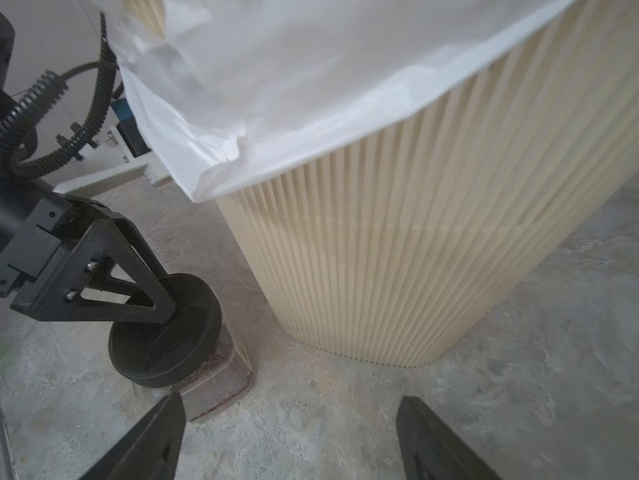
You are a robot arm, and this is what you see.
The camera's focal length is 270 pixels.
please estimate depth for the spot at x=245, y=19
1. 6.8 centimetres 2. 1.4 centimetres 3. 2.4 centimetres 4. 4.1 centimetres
1
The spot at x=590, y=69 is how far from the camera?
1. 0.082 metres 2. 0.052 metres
1
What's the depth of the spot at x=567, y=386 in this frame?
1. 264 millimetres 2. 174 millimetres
1
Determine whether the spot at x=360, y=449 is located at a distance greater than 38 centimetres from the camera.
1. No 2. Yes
1
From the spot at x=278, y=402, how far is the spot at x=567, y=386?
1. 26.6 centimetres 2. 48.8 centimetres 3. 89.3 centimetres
1
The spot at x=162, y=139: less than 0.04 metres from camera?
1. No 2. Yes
1
